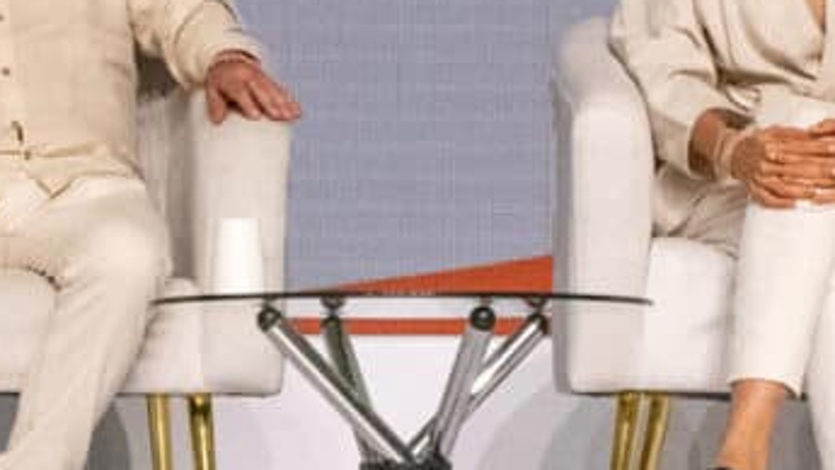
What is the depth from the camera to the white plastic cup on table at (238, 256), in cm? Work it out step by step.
Edges: (239, 217), (238, 295)
Physical span parallel to the image plane ~ 8.9 cm
Span in the image = sqrt((239 - 238)**2 + (295 - 217)**2) = 78 px
Focal length ~ 3590 px
Depth = focal length * physical span / span in the image = 3590 * 8.9 / 78 = 409.6 cm
